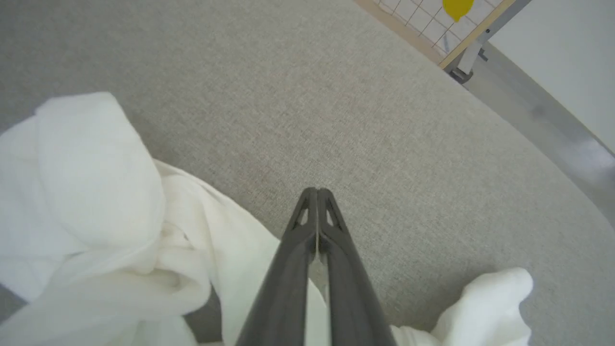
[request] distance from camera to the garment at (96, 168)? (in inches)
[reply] 4 in.
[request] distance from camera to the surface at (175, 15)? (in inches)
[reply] 6 in.
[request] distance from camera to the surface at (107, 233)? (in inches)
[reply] 4 in.
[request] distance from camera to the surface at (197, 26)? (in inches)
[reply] 6 in.
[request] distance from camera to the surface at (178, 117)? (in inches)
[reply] 6 in.
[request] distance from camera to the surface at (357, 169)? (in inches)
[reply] 6 in.
